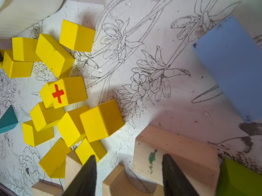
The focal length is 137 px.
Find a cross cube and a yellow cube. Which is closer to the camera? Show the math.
Cross cube: at (64, 93), depth ≈ 15.1 cm
Yellow cube: at (17, 68), depth ≈ 21.5 cm
Compare the depths: 15.1 < 21.5
Closer: cross cube
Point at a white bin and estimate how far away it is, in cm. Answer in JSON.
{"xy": [26, 4], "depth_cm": 14.9}
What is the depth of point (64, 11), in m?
0.180
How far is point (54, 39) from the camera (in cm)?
19.0
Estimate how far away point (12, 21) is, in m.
0.178
